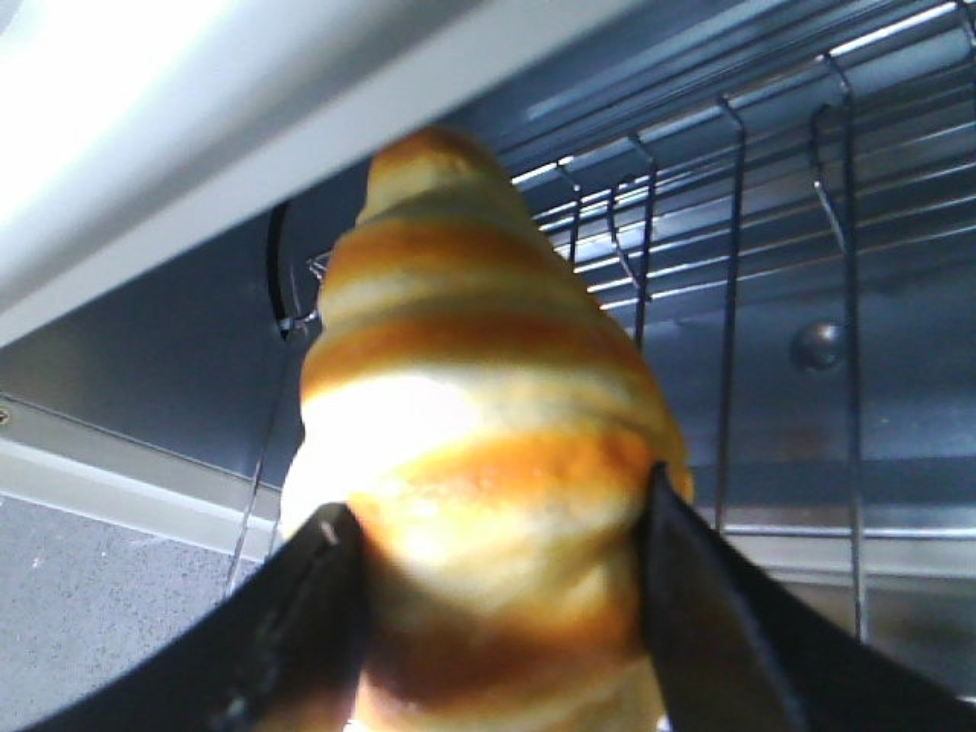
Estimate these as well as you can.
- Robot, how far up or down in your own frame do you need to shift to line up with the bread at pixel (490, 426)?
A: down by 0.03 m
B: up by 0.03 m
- B
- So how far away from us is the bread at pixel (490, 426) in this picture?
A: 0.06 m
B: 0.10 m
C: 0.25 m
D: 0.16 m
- B
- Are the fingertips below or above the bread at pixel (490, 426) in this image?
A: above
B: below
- B
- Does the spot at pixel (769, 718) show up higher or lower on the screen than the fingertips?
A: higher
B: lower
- B
